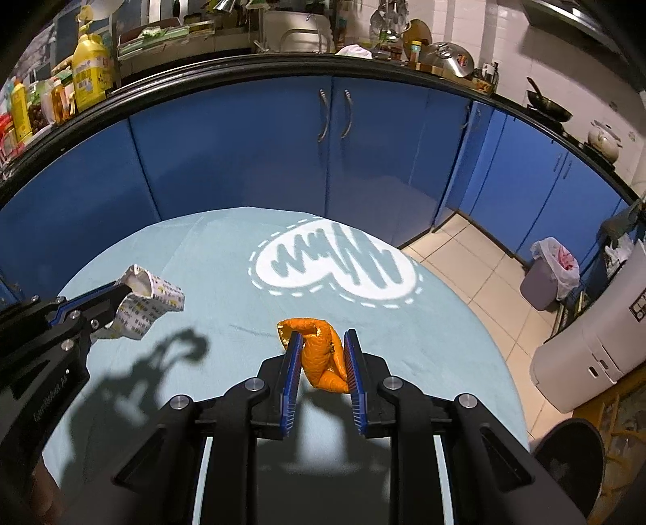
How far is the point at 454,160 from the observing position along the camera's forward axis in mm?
918

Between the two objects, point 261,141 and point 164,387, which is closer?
point 164,387

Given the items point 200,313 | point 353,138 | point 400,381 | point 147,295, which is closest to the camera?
point 400,381

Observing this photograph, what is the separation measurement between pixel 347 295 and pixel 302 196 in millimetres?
392

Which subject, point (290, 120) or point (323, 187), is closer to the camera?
point (290, 120)

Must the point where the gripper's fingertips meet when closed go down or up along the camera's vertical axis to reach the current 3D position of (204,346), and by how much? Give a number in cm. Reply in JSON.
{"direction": "down", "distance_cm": 2.1}

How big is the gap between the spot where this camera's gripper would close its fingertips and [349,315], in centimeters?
7.9

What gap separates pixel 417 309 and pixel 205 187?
0.39 metres

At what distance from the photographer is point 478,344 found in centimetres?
18.9

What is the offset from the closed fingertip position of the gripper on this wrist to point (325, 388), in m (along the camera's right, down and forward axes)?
(0.000, 0.019, -0.017)

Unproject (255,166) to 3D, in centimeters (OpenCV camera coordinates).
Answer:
(-12.6, -20.1, 42.2)

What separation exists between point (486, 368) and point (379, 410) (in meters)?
0.17

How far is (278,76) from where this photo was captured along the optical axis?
1.046 feet

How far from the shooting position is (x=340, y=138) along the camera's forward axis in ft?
1.63

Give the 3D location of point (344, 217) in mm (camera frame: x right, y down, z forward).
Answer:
(61, -163, 703)

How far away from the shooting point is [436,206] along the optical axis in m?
1.10

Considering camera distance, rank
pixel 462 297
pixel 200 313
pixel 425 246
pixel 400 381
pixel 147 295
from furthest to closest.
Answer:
pixel 425 246 > pixel 462 297 > pixel 200 313 > pixel 147 295 > pixel 400 381

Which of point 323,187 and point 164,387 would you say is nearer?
point 164,387

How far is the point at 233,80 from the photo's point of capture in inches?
11.05

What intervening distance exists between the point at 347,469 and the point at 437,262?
44.58 inches

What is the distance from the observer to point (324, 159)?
512 millimetres

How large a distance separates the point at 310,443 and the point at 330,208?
0.58 meters

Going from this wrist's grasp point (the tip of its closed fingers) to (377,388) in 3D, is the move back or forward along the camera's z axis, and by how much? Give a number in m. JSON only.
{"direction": "back", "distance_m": 0.050}

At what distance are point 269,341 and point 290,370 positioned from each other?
10.0cm

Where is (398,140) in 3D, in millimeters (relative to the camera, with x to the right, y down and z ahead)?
(219, -385, 618)

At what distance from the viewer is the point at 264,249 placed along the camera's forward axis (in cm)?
24.9

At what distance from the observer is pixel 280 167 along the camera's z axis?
1.506 ft
